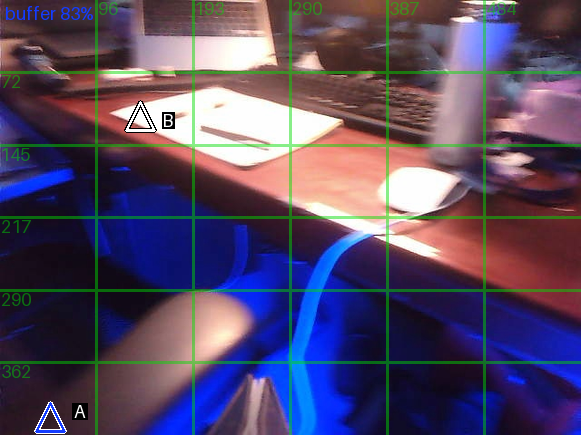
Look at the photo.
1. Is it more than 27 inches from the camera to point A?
Nope.
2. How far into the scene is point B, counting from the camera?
26.0 inches.
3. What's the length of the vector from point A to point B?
19.2 inches.
